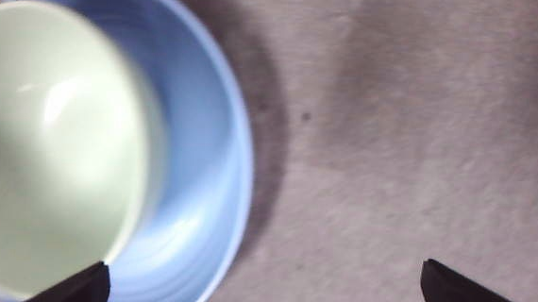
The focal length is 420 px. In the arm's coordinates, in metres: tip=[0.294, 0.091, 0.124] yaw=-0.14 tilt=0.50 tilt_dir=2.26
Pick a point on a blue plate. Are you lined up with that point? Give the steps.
Blue plate: pixel (175, 265)
Going straight down, the gripper lands at: (339, 224)
Offset right in the picture: about -0.091 m
Offset up in the picture: about -0.029 m
Picture right, in the arm's axes = (cos(yaw), sin(yaw)) = (cos(-0.14), sin(-0.14)) = (0.990, -0.140)
Picture up, in the arm's axes = (-sin(yaw), cos(yaw)) = (0.140, 0.990)
Move = offset right * picture right + offset up * picture up = -0.091 * (0.990, -0.140) + (-0.029) * (0.140, 0.990) = (-0.094, -0.016) m
New position = tip + move = (0.294, 0.091) + (-0.094, -0.016) = (0.200, 0.075) m
Length of the move = sqrt((-0.094)^2 + (-0.016)^2) = 0.095 m
Lined up (within 0.02 m)? 0.095 >= 0.02, so no
